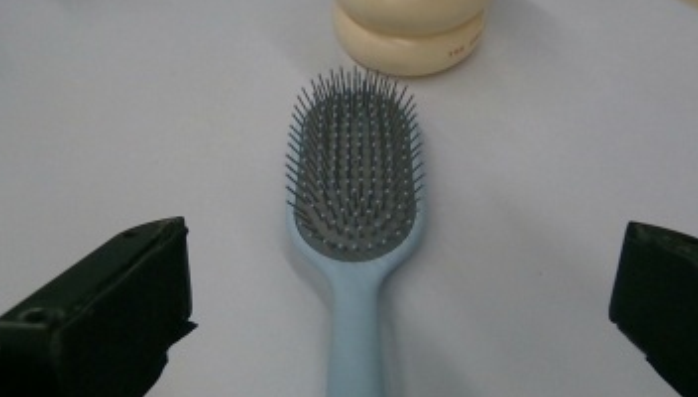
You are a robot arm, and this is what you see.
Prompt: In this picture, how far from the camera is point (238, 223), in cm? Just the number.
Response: 23.7

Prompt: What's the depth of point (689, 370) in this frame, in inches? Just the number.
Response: 2.6

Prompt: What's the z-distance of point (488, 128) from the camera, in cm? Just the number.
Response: 26.0

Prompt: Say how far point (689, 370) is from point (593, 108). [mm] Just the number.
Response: 236

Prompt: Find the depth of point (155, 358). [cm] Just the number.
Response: 7.6

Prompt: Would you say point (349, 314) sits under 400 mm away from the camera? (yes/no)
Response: Yes

